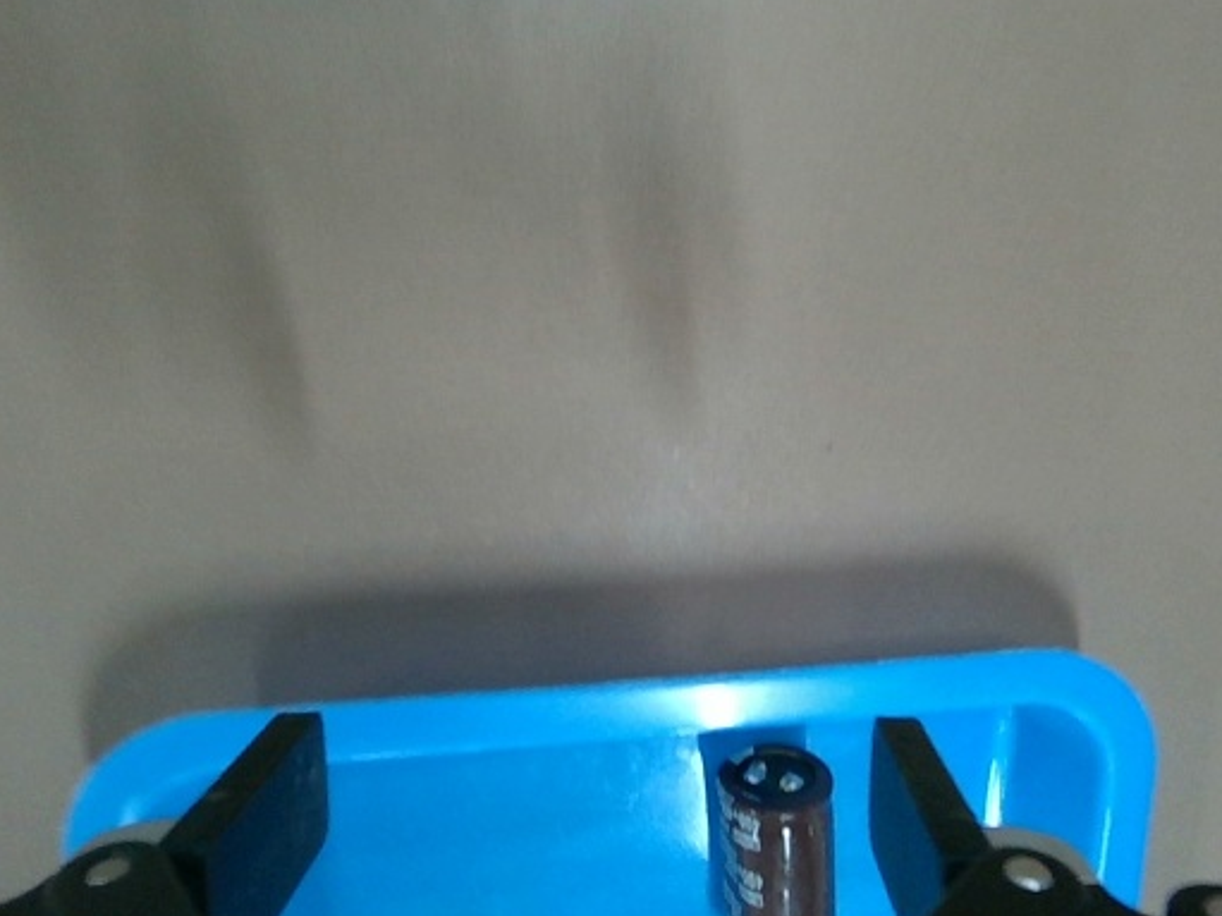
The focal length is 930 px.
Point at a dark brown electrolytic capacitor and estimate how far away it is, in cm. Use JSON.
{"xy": [778, 788], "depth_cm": 23.8}
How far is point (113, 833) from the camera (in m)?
0.187
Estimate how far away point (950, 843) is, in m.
0.115
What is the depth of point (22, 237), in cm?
20.3
